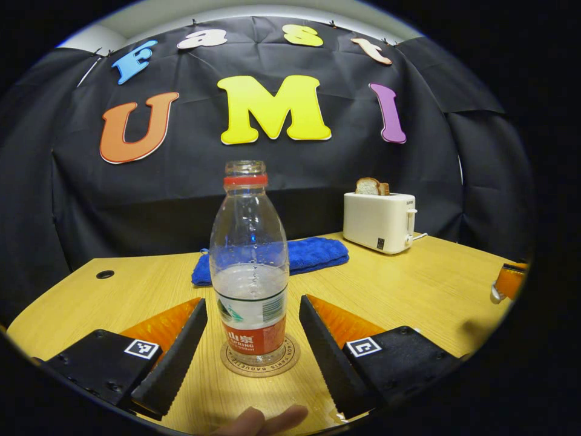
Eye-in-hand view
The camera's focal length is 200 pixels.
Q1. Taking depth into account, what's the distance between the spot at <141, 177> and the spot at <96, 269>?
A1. 32.3 centimetres

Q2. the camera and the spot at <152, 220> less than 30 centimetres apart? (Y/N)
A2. N

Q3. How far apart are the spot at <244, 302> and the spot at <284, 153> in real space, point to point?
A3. 48.5 centimetres

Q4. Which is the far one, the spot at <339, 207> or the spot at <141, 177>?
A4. the spot at <339, 207>

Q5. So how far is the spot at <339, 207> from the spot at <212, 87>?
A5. 58.7 centimetres

